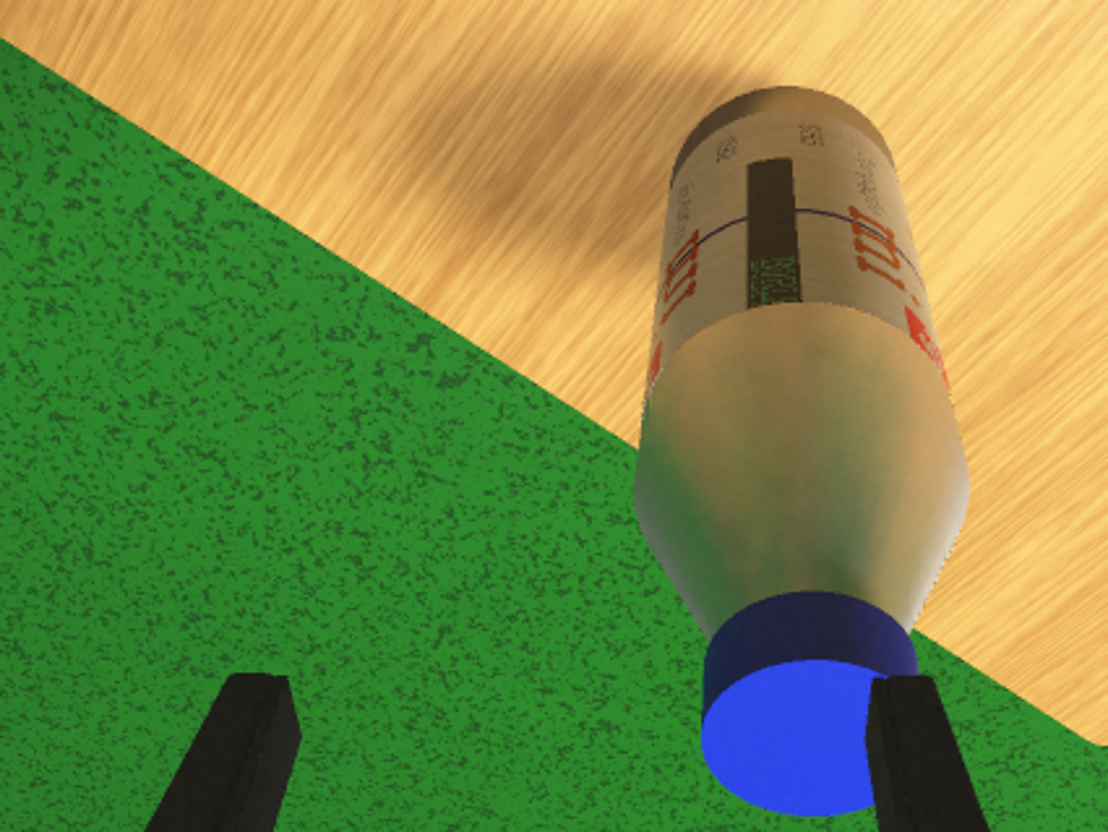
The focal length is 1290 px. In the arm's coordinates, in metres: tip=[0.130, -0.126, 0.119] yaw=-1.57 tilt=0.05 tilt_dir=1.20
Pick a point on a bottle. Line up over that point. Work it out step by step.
Bottle: at (796, 439)
Spot straight below the gripper: (671, 74)
Gap right in the image ≈ 0.025 m
Gap up in the image ≈ -0.008 m
Image right, in the arm's axes = (cos(yaw), sin(yaw)) = (cos(-1.57), sin(-1.57)) = (0.001, -1.000)
Image up, in the arm's axes = (-sin(yaw), cos(yaw)) = (1.000, 0.001)
Move = gap right × image right + gap up × image up = 0.025 × (0.001, -1.000) + (-0.008) × (1.000, 0.001) = (-0.008, -0.025) m
New position = tip + move = (0.130, -0.126) + (-0.008, -0.025) = (0.122, -0.151) m
Distance to move = √((-0.008)² + (-0.025)²) = 0.026 m
Lined up before the move (within 0.02 m)? 0.026 ≥ 0.02, so no
